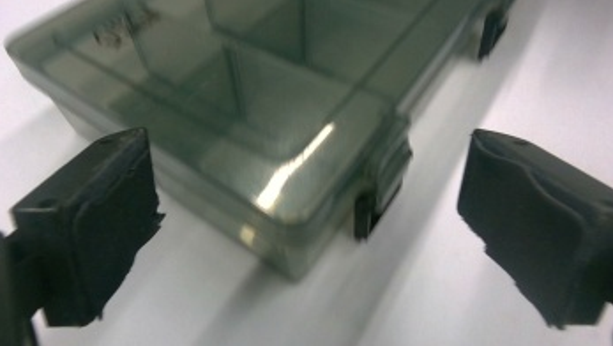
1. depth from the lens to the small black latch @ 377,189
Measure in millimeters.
110 mm
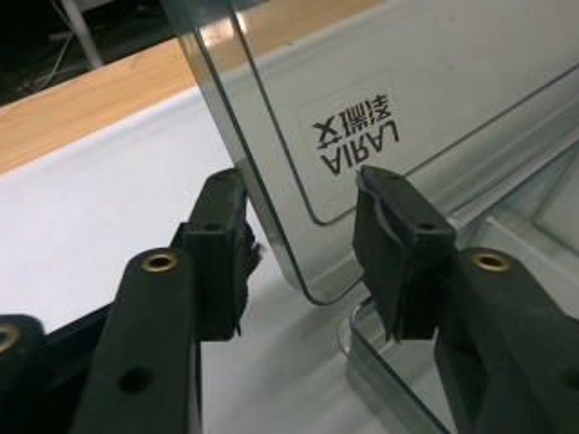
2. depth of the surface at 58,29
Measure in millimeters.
1541 mm
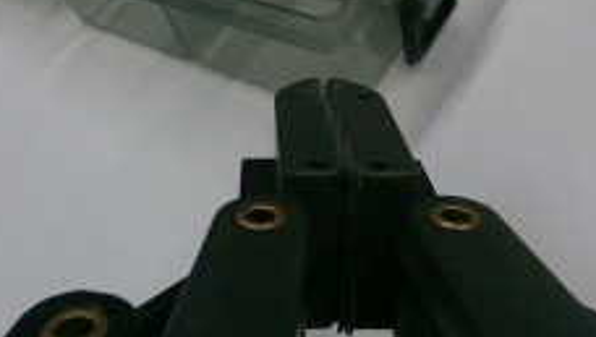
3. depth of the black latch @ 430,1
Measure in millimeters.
153 mm
